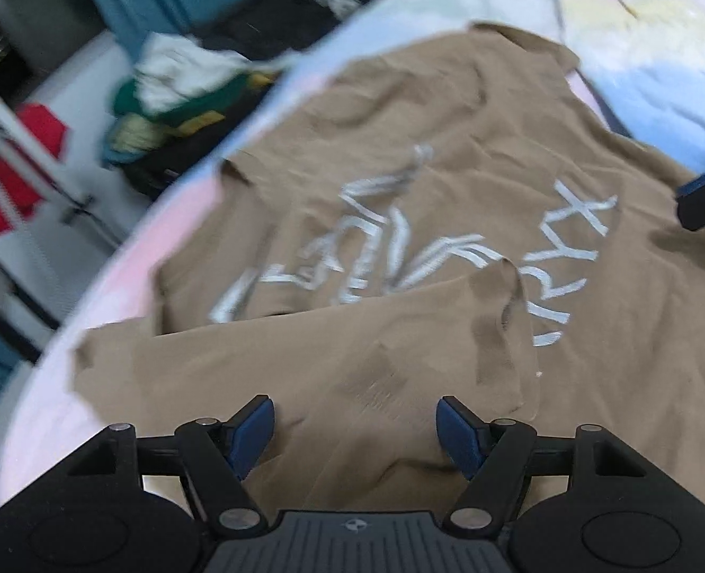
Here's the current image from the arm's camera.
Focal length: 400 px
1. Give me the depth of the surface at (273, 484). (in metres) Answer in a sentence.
The distance between the lens and the surface at (273, 484) is 0.138 metres.
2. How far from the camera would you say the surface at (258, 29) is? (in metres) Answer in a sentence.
Relative to the camera, the surface at (258, 29) sits at a depth of 0.933 metres.
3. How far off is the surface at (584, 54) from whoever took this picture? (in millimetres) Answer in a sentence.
The distance between the lens and the surface at (584, 54) is 324 millimetres.
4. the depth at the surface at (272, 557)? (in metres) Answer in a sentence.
From where the picture was taken, the surface at (272, 557) is about 0.049 metres away.
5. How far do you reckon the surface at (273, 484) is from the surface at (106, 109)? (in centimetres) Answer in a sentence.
The straight-line distance between the surface at (273, 484) and the surface at (106, 109) is 148.1 centimetres.
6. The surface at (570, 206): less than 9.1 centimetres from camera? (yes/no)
no
